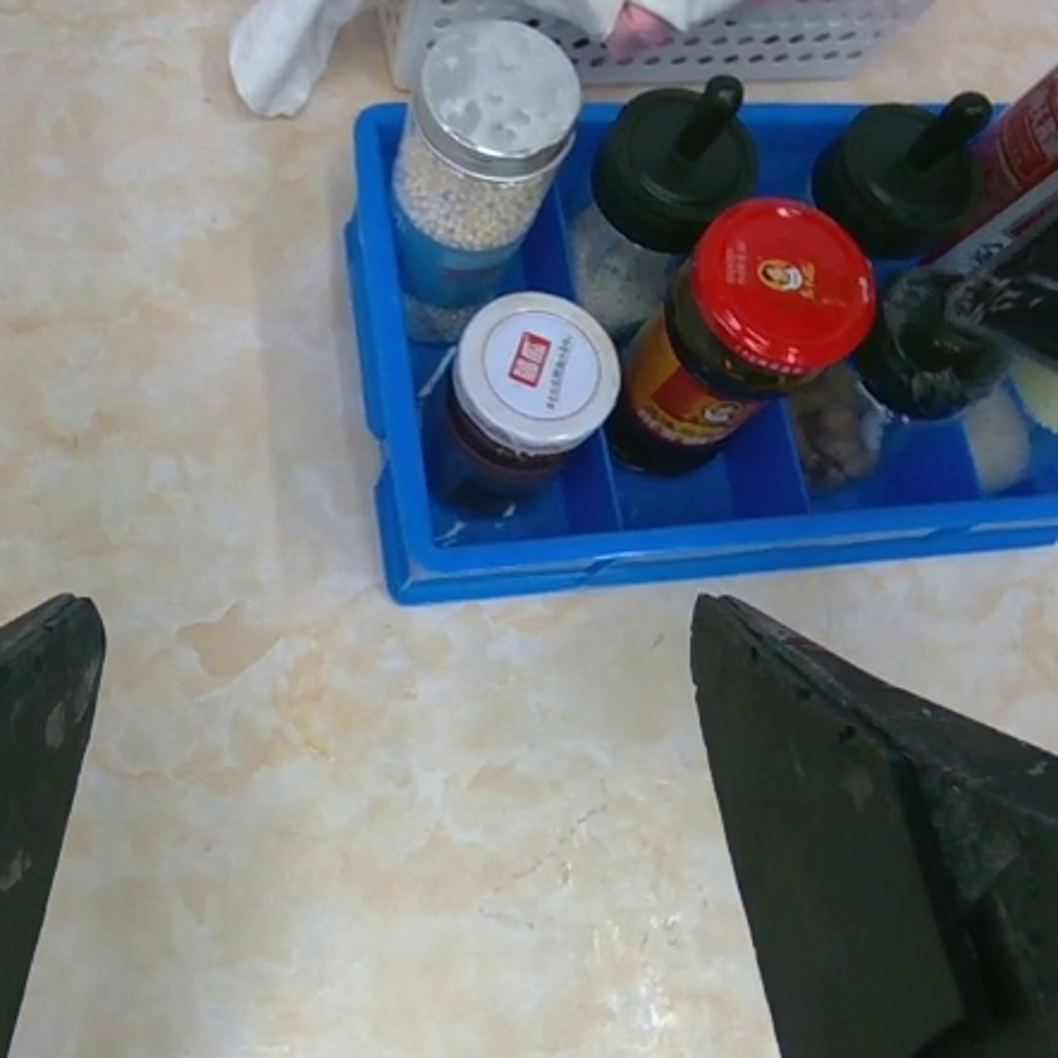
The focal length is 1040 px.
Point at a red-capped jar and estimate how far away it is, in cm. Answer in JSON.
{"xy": [765, 318], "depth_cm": 35.3}
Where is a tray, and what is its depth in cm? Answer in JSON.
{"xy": [469, 555], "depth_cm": 37.3}
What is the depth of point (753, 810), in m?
0.123
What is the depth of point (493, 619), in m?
0.455
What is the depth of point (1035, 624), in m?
0.494
